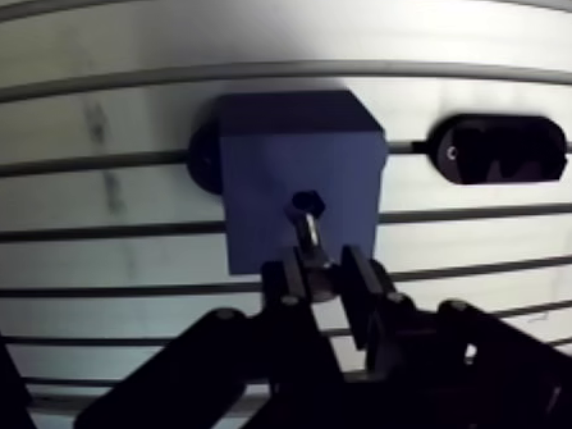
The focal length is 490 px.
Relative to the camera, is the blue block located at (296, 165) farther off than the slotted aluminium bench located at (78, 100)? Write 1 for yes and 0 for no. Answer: 0
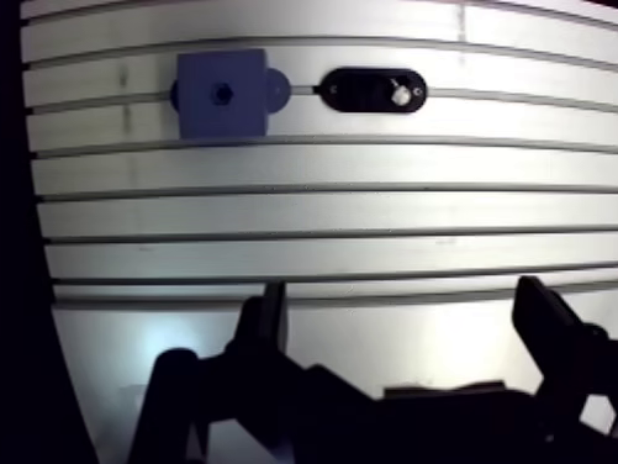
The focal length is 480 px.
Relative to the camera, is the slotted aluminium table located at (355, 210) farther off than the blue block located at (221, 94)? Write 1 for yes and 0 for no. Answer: 1
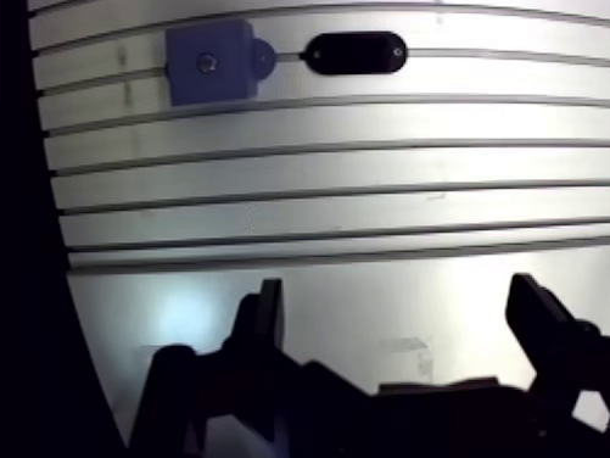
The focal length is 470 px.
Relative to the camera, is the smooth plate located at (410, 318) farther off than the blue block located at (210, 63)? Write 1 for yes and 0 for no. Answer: 1
